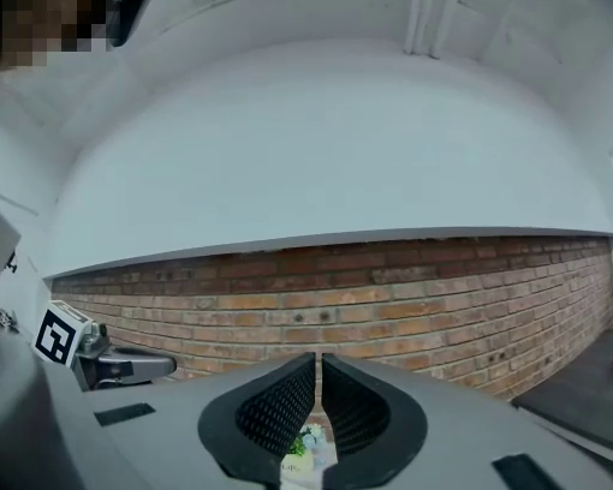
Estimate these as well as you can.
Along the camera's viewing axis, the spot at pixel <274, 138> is 0.64 metres out.
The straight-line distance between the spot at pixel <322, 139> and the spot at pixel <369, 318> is 0.63 metres.
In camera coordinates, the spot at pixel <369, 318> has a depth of 0.53 metres.
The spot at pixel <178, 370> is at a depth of 0.57 metres.
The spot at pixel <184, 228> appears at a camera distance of 0.57 metres.
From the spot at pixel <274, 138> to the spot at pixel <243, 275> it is 0.52 metres.
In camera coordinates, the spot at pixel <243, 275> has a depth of 0.64 metres.
